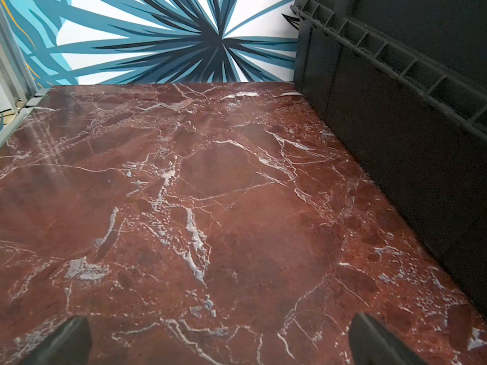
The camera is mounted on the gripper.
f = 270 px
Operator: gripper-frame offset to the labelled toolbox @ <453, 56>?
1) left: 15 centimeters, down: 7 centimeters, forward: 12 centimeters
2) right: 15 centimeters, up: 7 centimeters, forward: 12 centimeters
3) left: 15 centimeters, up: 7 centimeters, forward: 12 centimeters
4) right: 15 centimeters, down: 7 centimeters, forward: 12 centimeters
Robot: 2) right: 15 centimeters, up: 7 centimeters, forward: 12 centimeters
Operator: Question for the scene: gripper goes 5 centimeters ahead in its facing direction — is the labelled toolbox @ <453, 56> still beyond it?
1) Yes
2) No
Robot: 1) Yes
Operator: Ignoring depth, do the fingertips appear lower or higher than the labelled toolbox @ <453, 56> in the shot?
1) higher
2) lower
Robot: 2) lower
